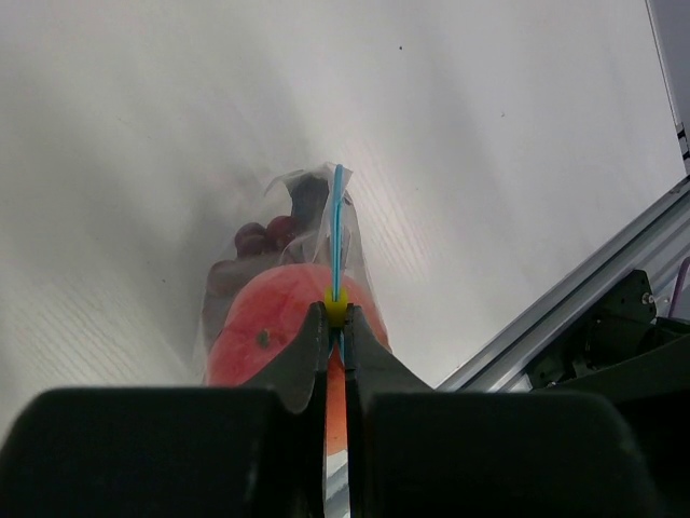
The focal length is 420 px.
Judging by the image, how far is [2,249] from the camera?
25.3cm

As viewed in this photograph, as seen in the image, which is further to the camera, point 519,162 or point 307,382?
point 519,162

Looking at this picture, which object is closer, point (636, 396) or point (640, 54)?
point (636, 396)

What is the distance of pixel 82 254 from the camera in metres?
0.270

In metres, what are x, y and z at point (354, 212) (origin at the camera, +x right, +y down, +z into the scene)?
(0.006, -0.041, 0.342)

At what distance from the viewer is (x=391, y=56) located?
1.129 ft

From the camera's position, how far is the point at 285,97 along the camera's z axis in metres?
0.313

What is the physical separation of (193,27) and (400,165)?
185 mm

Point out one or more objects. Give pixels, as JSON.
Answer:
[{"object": "zipper", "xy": [336, 227]}]

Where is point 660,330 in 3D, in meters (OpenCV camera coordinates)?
(0.301, 0.065, 0.399)

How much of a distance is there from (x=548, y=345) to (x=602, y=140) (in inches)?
9.11

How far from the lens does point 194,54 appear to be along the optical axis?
11.21 inches

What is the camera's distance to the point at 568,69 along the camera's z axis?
424 millimetres

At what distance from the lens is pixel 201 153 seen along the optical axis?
11.54 inches

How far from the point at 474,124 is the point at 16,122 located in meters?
0.346

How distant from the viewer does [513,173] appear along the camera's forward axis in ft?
1.342

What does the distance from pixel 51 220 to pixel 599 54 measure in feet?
1.724

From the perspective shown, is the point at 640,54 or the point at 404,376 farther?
the point at 640,54
